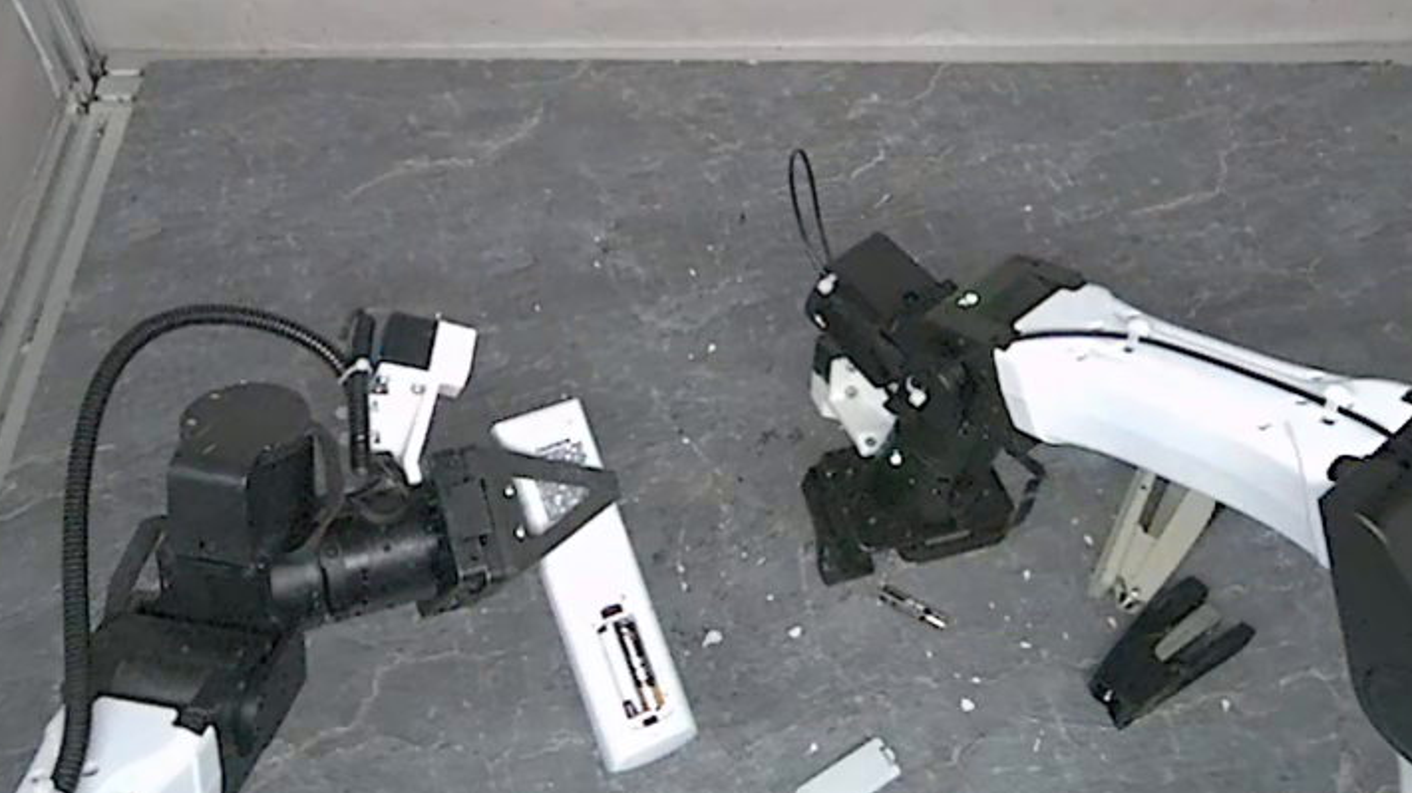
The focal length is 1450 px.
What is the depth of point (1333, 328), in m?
1.07
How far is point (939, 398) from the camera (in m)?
0.69
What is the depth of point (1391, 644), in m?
0.52
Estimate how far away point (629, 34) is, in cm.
124.9
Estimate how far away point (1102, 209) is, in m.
1.13
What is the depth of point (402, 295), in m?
1.08
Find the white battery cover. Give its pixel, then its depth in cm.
(840, 786), 84.9 cm
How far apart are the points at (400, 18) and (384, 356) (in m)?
0.56
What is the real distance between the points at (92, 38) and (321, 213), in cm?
29.1
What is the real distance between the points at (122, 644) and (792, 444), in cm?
49.4
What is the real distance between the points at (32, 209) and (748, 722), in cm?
72.7
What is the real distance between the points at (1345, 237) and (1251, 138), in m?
0.11
